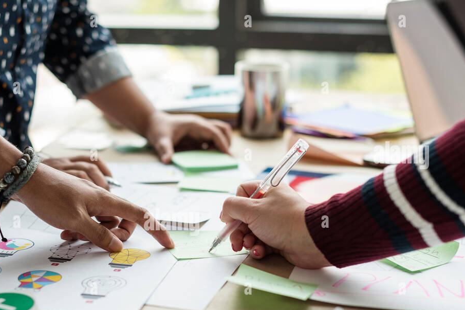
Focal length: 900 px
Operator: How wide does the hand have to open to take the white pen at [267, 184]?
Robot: 13 millimetres
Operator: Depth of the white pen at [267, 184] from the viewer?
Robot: 858 millimetres
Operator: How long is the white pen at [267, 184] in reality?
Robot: 139 millimetres
